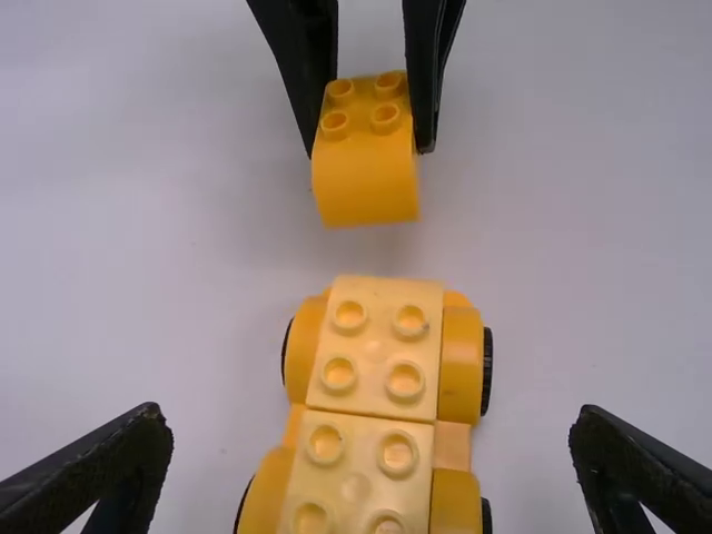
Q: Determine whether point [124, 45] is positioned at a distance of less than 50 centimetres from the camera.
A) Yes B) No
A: A)
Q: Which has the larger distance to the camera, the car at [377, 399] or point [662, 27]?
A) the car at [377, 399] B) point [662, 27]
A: B)
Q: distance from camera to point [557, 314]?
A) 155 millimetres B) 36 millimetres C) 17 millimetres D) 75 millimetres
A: A)
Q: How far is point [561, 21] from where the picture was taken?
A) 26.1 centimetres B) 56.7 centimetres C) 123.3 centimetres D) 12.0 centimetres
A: A)
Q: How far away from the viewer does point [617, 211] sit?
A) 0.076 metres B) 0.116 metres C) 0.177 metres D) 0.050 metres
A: C)
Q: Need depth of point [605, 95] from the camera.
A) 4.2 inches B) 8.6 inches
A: B)
